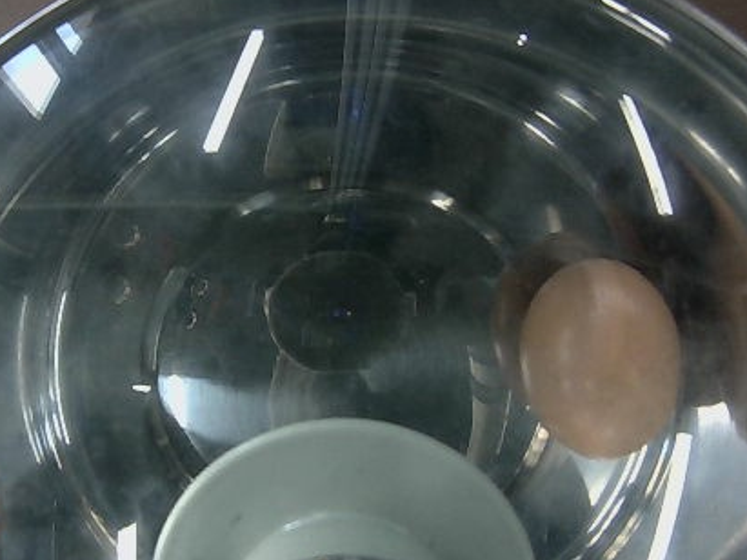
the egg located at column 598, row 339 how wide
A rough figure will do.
Probably around 4 cm.
